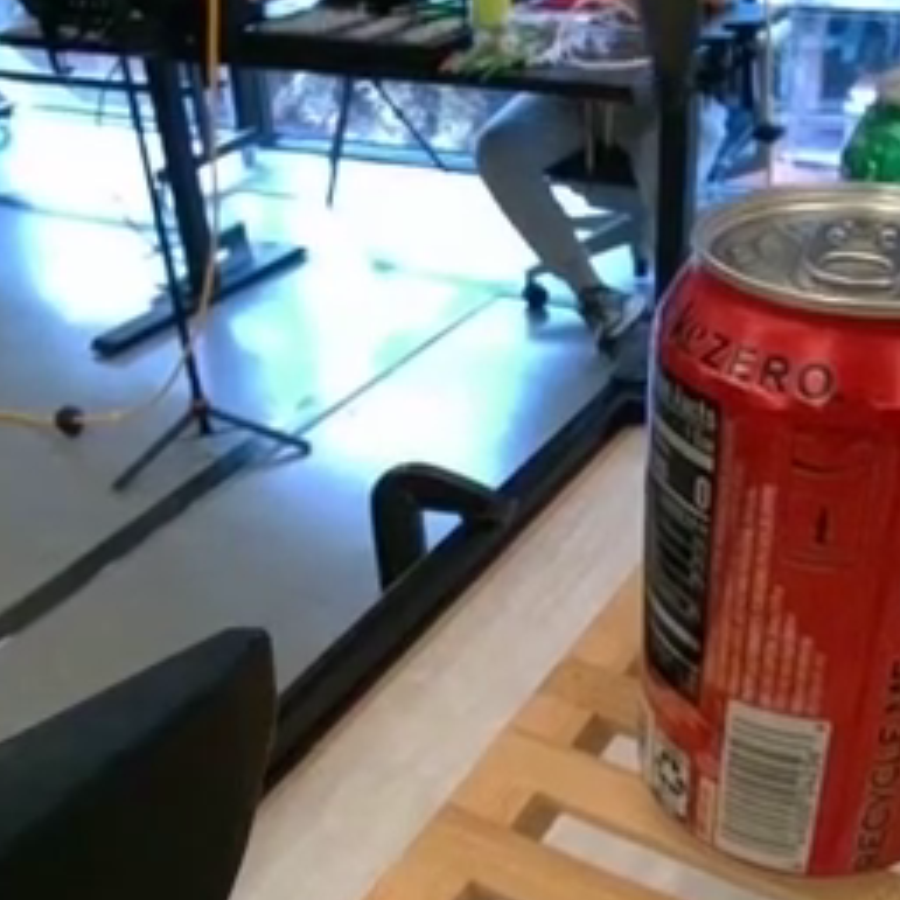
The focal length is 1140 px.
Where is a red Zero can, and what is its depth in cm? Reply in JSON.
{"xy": [852, 348], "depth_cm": 17.3}
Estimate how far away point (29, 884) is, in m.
0.07
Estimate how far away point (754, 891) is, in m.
0.22
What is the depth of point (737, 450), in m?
0.18
